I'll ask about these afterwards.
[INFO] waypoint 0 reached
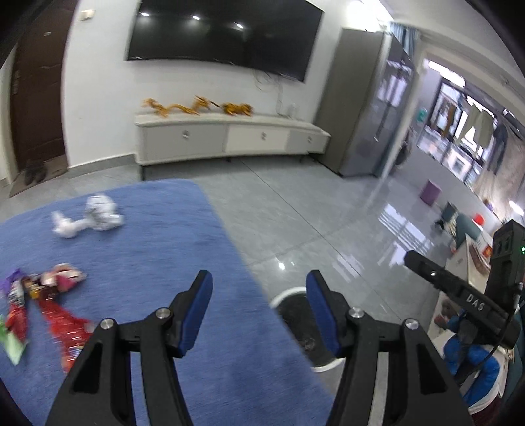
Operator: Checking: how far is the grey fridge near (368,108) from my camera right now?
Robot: About 1.54 meters
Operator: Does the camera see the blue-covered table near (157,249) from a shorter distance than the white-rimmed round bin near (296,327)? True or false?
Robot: True
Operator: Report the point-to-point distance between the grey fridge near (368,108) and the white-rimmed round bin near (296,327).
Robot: About 1.98 meters
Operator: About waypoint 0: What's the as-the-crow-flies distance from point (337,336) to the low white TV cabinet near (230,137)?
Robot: About 1.51 meters
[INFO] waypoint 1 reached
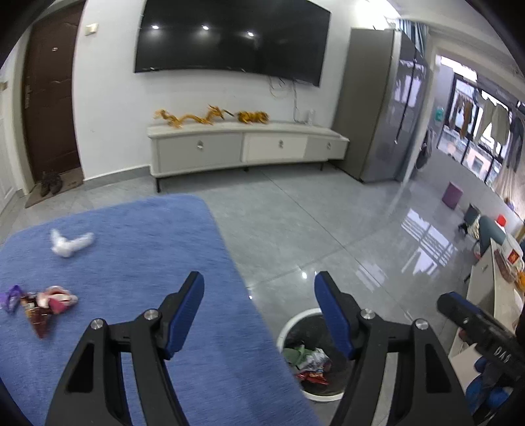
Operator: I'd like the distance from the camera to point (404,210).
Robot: About 1.60 meters
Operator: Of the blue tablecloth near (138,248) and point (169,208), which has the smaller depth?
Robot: The blue tablecloth near (138,248)
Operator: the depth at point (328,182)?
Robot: About 1.74 meters
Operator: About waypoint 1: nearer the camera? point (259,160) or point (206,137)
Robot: Point (206,137)
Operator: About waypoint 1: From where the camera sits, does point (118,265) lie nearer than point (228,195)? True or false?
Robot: True
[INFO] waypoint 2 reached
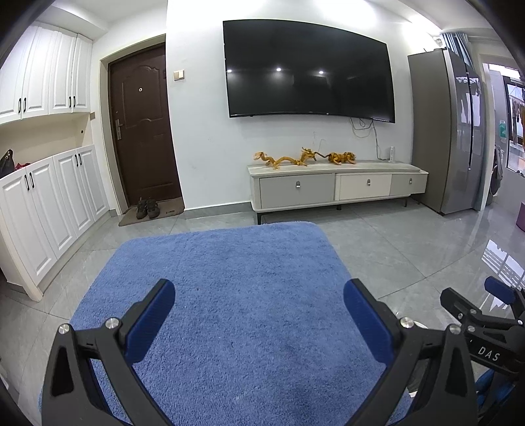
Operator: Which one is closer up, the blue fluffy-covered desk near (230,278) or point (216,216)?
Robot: The blue fluffy-covered desk near (230,278)
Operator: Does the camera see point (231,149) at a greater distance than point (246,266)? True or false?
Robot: True
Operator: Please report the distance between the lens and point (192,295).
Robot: About 0.34 meters
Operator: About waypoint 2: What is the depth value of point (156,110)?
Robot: About 1.80 meters
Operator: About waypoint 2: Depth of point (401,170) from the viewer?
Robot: About 1.49 meters
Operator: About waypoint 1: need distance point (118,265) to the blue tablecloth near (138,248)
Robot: About 0.04 meters
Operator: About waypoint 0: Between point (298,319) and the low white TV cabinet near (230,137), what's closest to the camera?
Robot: Point (298,319)
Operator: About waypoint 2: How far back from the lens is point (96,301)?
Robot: About 0.31 meters
